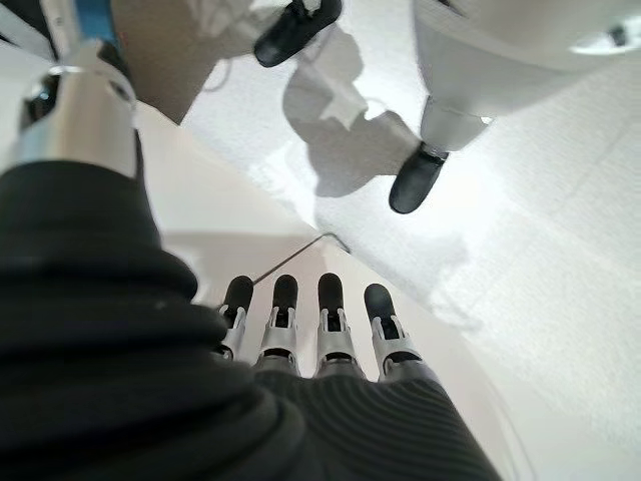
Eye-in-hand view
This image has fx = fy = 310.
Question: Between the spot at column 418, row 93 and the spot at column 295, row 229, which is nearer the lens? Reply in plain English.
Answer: The spot at column 295, row 229 is closest.

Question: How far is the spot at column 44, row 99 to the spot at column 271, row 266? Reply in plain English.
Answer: It comes to 217 millimetres.

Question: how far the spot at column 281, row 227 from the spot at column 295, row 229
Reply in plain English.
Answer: Approximately 41 millimetres.

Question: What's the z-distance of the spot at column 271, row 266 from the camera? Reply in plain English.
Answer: That's 273 millimetres.

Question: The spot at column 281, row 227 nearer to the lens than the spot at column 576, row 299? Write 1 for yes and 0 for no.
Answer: 1

